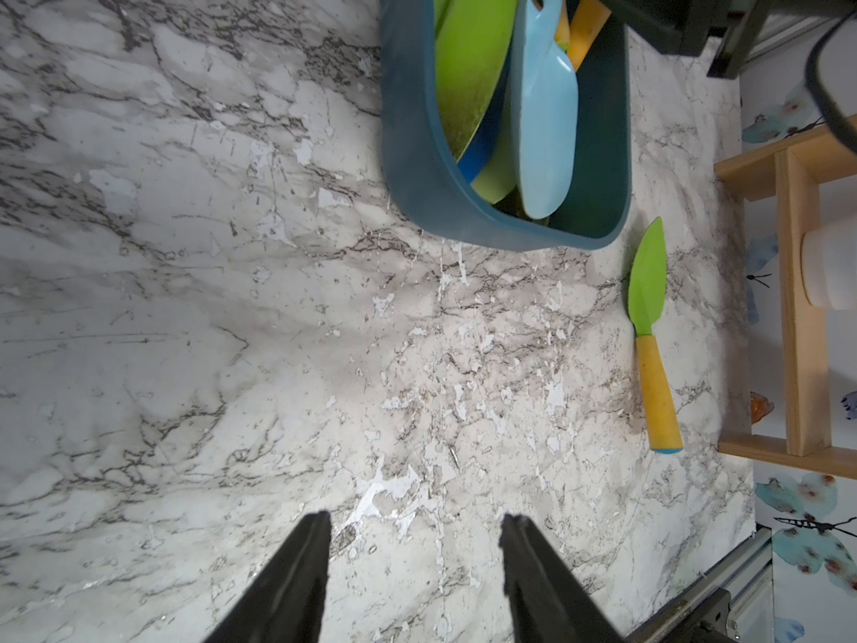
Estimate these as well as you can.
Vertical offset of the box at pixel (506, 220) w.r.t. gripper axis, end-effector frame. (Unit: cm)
Up by 5 centimetres
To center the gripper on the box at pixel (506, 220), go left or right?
Right
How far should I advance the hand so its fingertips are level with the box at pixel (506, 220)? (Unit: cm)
11 centimetres
